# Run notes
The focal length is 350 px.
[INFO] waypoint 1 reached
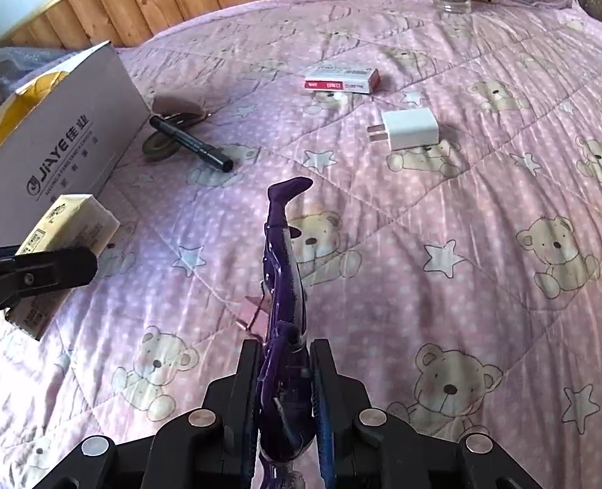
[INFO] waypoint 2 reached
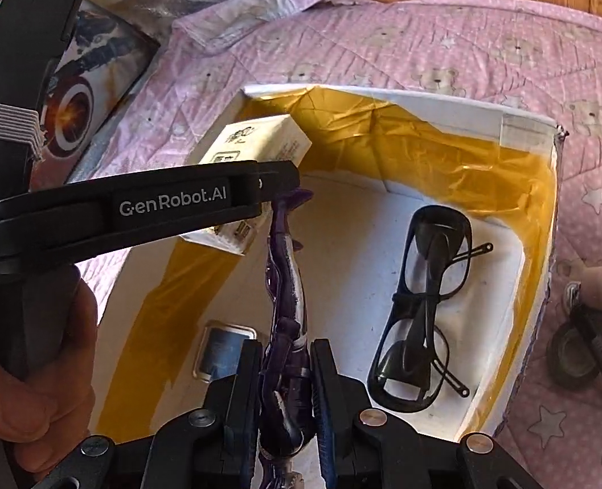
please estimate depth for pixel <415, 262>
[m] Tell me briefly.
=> The depth of pixel <415, 262> is 0.246 m.
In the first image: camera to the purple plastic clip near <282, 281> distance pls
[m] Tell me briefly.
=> Measured from the camera, the purple plastic clip near <282, 281> is 0.110 m away.
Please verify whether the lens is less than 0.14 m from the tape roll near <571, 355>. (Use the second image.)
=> no
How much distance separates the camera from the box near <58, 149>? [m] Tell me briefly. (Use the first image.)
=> The estimated depth of the box near <58, 149> from the camera is 0.270 m.
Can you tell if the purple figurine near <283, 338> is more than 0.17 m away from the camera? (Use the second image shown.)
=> no
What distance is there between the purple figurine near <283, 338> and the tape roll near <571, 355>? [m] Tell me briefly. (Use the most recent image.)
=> The distance from the purple figurine near <283, 338> to the tape roll near <571, 355> is 0.209 m.
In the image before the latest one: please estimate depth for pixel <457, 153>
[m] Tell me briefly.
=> Along the camera's viewing axis, pixel <457, 153> is 0.255 m out.
